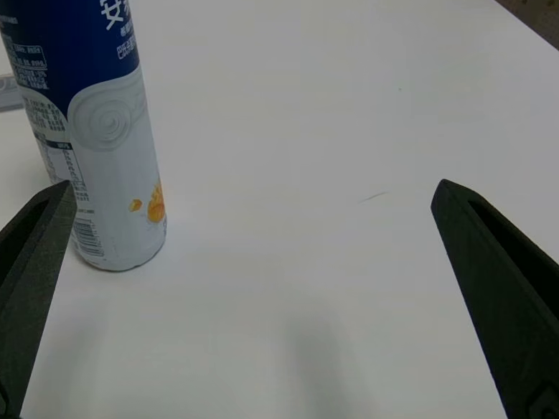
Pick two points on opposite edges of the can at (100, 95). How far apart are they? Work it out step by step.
True size ≈ 4.5 cm
Opposite edges: (29, 119), (142, 81)
Size in pixels = √((142 − 29)² + (119 − 81)²) = 119 px
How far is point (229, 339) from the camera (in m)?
0.203
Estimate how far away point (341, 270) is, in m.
0.229
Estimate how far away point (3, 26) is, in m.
0.155
